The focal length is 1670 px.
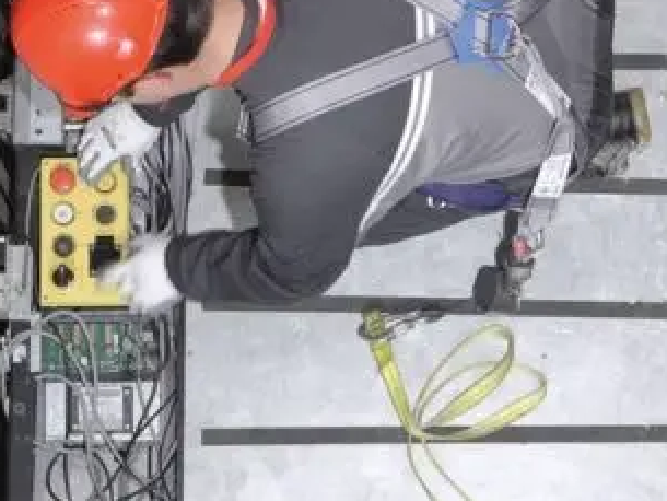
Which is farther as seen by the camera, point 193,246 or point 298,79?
point 193,246

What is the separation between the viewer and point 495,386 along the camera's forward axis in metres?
4.32

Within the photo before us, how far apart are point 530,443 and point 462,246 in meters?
0.55

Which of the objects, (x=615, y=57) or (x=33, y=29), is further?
(x=615, y=57)

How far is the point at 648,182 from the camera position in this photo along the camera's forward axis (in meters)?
4.51

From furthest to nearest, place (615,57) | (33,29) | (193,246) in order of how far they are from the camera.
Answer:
1. (615,57)
2. (193,246)
3. (33,29)

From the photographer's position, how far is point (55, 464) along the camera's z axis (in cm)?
456

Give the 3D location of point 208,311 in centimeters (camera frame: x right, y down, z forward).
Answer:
(-33, 16, 439)

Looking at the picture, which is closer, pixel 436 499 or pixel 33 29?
pixel 33 29

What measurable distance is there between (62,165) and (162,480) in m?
0.89

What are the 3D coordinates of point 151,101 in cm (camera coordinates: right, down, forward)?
(-38, -31, 351)

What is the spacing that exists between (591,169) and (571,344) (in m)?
0.47

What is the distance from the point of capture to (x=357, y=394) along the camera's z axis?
4.36 metres

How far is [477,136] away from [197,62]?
681 millimetres

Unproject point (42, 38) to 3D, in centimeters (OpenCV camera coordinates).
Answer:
(-56, -41, 322)

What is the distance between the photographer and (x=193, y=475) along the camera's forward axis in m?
4.31

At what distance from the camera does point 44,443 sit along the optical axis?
4446mm

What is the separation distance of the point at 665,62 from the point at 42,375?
6.24 feet

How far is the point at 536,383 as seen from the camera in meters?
4.36

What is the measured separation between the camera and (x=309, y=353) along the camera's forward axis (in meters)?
4.38

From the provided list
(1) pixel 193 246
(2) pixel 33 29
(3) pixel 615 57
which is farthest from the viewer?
(3) pixel 615 57

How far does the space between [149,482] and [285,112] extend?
156cm

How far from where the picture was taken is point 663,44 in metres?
4.62
